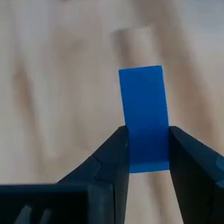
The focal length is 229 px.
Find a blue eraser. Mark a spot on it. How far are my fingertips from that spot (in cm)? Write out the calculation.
Where the fingertips would meet: at (151, 136), depth ≈ 10.9 cm
Blue eraser: at (145, 115), depth ≈ 9.7 cm
Ahead = object depth − fingertip depth = 9.7 − 10.9 = -1.2 cm
Right of the fingertips ≈ -0.4 cm
Down from the fingertips ≈ -1.1 cm
Distance = √(ahead² + right² + down²) = √((-1.2)² + (-0.4)² + (-1.1)²) = 1.7 cm
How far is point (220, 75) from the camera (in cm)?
25.9
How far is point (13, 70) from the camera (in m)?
0.212
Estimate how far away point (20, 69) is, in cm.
21.4
